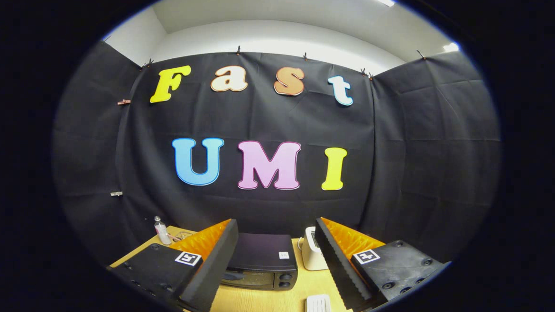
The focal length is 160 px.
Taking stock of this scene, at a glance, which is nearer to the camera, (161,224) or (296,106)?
(161,224)

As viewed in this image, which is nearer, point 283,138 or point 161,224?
point 161,224

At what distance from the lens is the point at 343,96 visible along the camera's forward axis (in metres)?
1.014

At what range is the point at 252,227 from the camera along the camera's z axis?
860 millimetres

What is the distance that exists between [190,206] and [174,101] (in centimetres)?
80.4

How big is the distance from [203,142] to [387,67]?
2103 millimetres

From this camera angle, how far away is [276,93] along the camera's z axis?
94.5 centimetres

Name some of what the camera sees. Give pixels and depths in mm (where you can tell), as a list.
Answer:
- small clear bottle (161, 230)
- wooden table (261, 306)
- white appliance (312, 250): 470 mm
- black toaster oven (262, 261): 339 mm

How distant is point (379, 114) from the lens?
1031mm

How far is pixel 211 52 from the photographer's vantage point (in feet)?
2.921

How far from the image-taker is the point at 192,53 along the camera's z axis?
2.835 ft

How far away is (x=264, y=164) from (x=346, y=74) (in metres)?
1.083

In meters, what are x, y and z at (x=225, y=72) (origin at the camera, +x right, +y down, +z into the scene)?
(-0.363, -0.674, 0.903)

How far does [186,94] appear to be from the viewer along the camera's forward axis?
2.769ft

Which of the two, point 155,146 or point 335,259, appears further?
point 155,146

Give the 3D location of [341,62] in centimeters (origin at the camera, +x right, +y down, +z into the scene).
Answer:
(57.8, -96.9, 106.9)

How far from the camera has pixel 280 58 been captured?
94.7 centimetres

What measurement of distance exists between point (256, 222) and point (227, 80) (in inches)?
42.67
